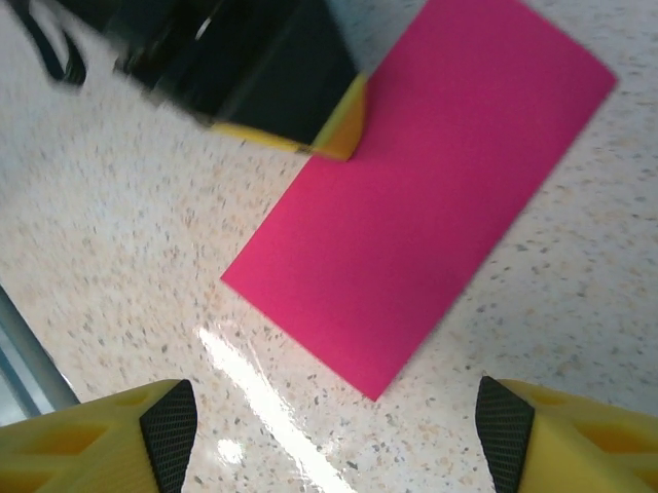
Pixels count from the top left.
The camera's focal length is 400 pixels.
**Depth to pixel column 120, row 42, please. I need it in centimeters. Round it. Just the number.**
11

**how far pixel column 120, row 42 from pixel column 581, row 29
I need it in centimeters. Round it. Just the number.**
21

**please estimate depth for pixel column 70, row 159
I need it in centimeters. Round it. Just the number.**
29

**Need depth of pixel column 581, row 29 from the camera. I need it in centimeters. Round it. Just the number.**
20

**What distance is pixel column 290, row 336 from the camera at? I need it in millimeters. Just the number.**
213

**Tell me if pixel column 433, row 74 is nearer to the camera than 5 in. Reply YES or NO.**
NO

